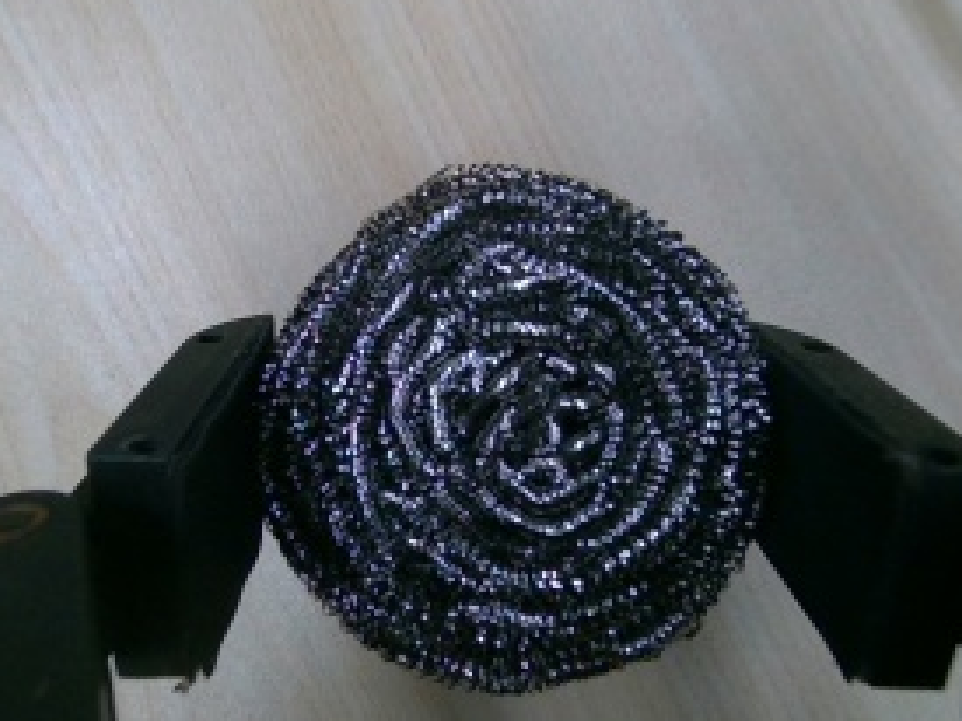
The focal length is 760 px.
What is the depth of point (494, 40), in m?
0.124
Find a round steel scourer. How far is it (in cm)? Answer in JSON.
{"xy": [515, 404], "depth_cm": 6.7}
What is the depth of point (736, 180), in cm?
12.1
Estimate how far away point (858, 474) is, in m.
0.068
